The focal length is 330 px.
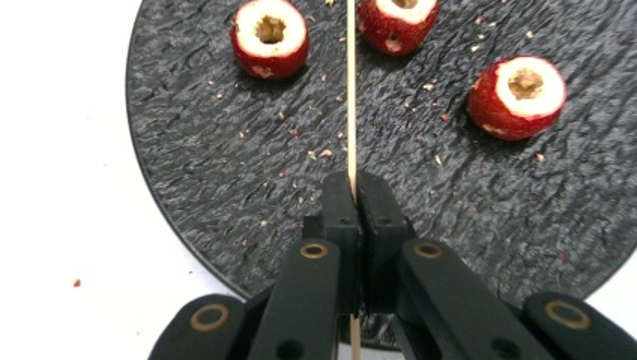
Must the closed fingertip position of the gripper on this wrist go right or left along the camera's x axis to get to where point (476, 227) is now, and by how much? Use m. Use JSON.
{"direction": "right", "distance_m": 0.049}

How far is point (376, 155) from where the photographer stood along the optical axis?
13.0cm

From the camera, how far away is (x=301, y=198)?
4.80 inches

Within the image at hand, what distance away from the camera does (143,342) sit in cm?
12.2

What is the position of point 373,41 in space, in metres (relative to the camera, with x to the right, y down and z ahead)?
(0.022, -0.057, 0.133)

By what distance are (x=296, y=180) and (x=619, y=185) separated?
0.388ft

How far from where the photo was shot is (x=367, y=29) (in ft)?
0.427

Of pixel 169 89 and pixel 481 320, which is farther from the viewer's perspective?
pixel 169 89

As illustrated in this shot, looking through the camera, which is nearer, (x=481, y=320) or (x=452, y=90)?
(x=481, y=320)

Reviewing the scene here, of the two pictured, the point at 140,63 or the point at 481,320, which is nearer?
the point at 481,320

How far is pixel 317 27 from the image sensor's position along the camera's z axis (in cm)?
14.1

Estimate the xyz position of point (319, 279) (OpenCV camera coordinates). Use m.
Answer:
(0.000, 0.019, 0.062)

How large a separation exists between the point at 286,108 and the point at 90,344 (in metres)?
0.117

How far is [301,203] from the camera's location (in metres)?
0.121

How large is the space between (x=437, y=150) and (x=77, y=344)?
0.157 metres

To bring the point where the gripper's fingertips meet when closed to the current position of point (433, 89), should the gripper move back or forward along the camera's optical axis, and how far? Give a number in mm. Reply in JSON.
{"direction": "forward", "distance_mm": 24}

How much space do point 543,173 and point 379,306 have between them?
92 millimetres

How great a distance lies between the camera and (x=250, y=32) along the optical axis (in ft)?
0.393

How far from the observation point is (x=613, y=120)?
12.6 centimetres

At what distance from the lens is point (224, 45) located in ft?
0.440

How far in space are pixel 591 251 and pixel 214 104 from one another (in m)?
0.147

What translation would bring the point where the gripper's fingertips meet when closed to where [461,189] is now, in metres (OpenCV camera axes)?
(0.046, -0.004, 0.012)

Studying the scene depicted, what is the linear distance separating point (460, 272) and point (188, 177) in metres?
0.093

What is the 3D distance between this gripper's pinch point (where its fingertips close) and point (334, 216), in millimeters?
33

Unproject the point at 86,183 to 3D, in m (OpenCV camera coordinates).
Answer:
(-0.097, 0.001, 0.135)
